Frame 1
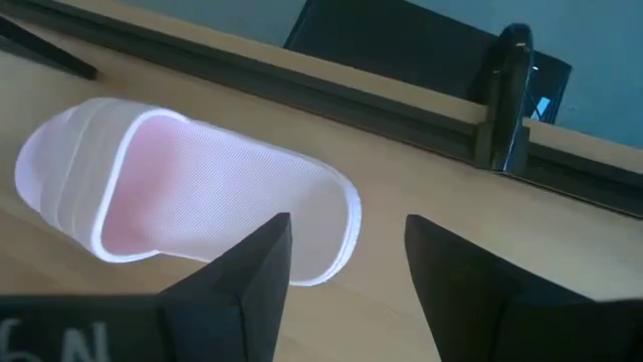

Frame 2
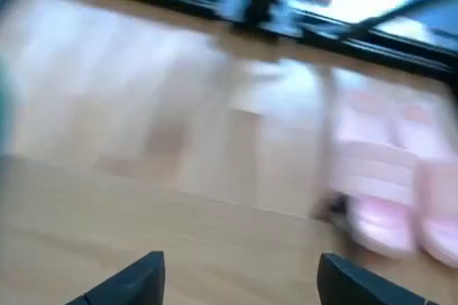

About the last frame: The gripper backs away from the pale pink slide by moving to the left.
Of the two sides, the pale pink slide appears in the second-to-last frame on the left.
